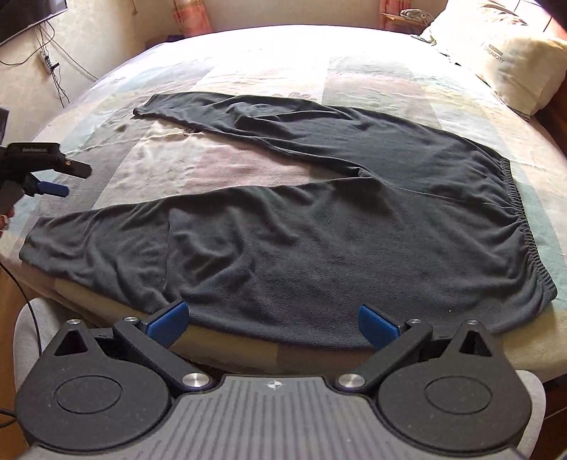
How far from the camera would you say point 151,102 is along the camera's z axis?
570mm

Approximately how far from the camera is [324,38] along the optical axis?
83.5 cm

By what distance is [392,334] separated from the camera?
9.4 centimetres

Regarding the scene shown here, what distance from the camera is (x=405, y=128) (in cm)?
38.9

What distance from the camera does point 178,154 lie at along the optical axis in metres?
0.410

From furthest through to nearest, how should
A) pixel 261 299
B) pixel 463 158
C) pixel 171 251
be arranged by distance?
1. pixel 463 158
2. pixel 171 251
3. pixel 261 299

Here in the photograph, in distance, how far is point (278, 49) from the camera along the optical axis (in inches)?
29.14

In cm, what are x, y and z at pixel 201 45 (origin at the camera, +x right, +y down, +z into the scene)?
(-36.7, -98.5, 99.9)

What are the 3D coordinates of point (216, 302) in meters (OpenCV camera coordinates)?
(-0.059, 0.059, 0.255)

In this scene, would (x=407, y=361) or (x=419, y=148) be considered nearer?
(x=407, y=361)

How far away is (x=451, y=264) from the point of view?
24.6cm

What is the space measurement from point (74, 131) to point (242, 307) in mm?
815

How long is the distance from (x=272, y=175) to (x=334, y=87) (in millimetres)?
328

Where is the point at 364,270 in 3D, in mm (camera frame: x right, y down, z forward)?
(89, 28, 256)

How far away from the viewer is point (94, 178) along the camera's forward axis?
1.356 ft

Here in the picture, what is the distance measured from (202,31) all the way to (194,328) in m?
2.731

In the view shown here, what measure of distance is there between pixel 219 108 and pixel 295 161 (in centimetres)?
25.7

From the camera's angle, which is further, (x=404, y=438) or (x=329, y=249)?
(x=329, y=249)

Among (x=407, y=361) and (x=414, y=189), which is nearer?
(x=407, y=361)

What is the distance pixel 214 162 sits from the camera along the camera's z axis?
0.385 metres

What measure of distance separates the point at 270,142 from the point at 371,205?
18.6cm

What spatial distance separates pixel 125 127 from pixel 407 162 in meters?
0.597

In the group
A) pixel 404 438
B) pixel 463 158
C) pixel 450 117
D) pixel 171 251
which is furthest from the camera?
pixel 450 117
